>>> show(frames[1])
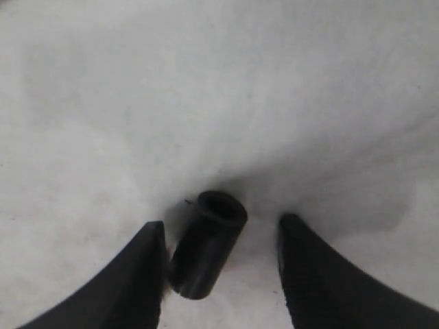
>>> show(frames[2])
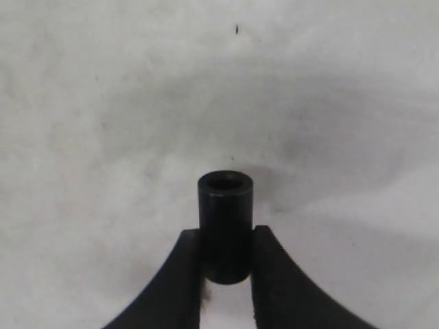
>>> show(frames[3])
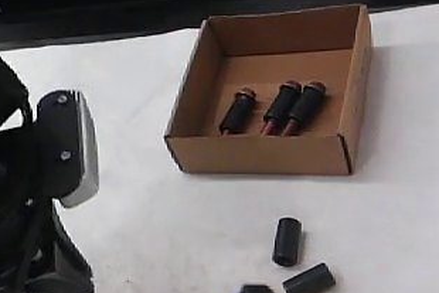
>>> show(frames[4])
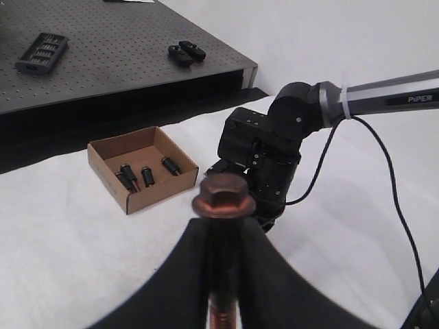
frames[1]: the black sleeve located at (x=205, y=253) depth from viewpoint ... 11.4 cm
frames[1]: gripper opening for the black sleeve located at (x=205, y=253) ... 1.7 cm
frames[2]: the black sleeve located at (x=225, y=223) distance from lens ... 10.3 cm
